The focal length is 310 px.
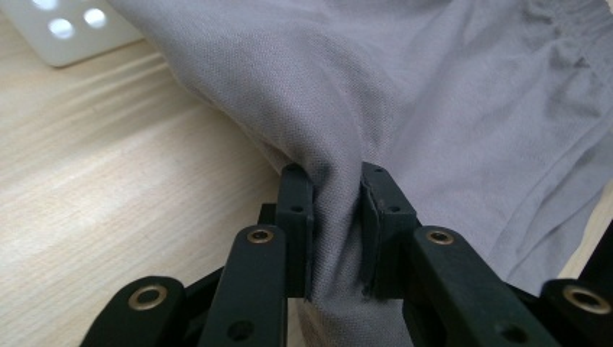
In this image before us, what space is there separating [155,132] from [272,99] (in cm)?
9.4

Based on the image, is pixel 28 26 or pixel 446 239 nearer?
pixel 446 239

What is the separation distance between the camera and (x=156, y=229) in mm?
136

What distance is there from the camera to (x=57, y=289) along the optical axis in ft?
0.390

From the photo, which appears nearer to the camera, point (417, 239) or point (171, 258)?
point (417, 239)

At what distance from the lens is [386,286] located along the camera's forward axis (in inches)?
3.20

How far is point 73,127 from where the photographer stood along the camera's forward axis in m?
0.148

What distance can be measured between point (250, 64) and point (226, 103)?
0.047 ft

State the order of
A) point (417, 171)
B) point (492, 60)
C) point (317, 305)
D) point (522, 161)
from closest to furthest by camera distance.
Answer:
1. point (317, 305)
2. point (417, 171)
3. point (522, 161)
4. point (492, 60)

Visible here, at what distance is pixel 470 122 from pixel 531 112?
2.19 inches

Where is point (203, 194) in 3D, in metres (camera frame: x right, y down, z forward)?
(-0.048, 0.010, 0.147)

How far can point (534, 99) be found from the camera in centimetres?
21.6

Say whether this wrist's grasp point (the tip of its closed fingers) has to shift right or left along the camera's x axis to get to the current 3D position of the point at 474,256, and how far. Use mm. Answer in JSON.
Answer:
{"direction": "right", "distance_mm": 25}

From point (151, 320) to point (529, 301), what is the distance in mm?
70

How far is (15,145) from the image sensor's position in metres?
0.139

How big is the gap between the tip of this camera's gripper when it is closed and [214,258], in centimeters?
6.1

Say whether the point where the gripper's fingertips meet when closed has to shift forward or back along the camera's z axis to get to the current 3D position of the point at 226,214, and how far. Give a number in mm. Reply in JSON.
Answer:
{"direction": "forward", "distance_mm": 31}

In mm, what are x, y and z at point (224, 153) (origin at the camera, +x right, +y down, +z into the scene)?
(-41, -10, 158)

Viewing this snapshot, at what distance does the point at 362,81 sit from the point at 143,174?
0.106 metres

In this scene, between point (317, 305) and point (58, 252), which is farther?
point (58, 252)

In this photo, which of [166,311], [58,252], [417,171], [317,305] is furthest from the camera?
[417,171]

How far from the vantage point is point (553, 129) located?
0.677ft

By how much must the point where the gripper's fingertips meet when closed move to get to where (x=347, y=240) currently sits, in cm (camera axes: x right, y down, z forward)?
(0.3, 1.2, -2.0)

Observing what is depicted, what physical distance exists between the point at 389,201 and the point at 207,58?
0.065m

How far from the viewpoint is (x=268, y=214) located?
91mm

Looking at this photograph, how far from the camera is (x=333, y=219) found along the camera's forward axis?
0.093 m

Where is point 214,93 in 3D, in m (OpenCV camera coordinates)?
(-0.027, -0.024, 0.093)
